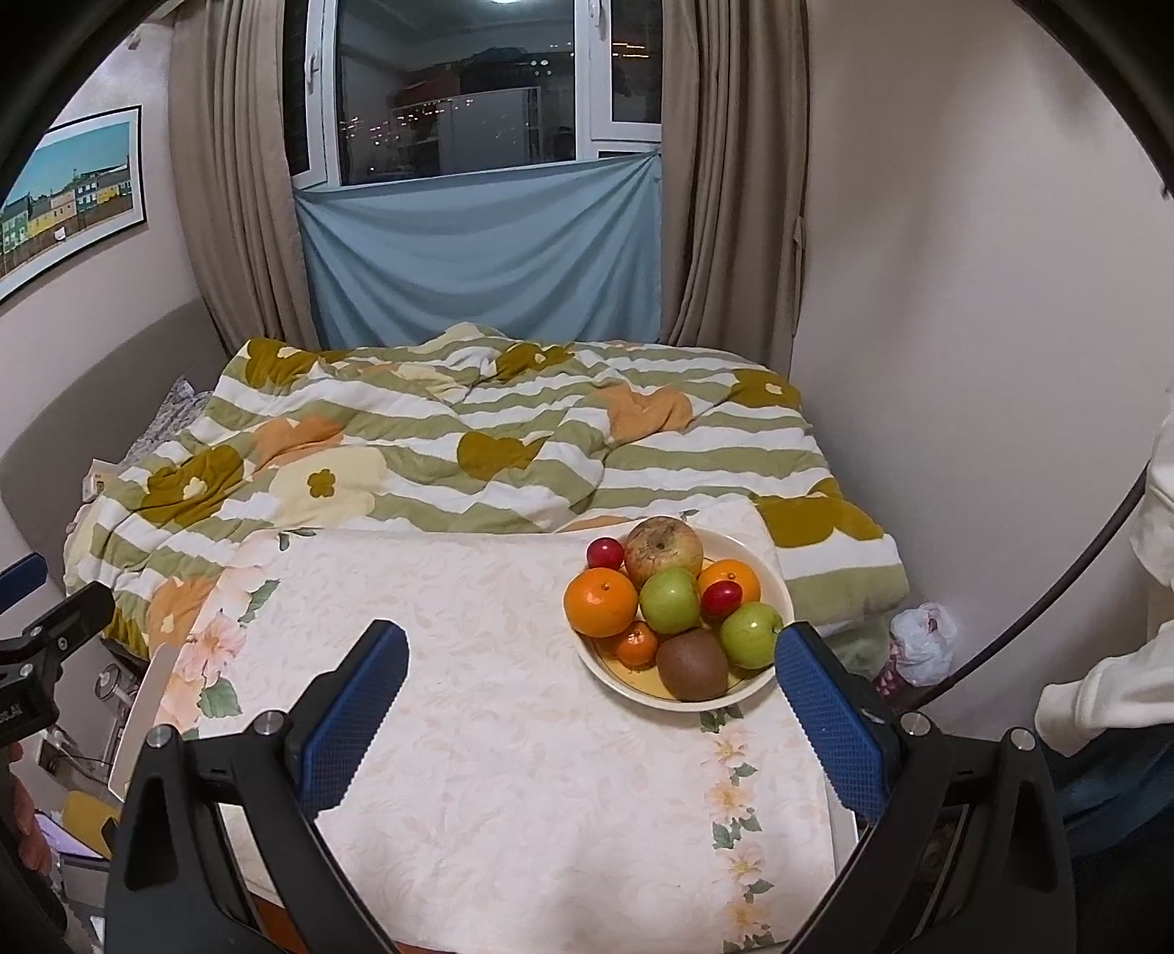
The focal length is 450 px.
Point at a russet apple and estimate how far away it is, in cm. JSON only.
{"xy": [662, 547], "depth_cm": 39.3}
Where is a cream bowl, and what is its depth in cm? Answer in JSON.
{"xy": [776, 588], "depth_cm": 38.3}
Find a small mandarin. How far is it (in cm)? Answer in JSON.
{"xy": [635, 644], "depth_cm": 34.6}
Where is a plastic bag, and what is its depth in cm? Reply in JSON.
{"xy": [923, 643], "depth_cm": 61.7}
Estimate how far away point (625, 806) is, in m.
0.273
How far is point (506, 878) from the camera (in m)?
0.229
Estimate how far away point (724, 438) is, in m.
0.933
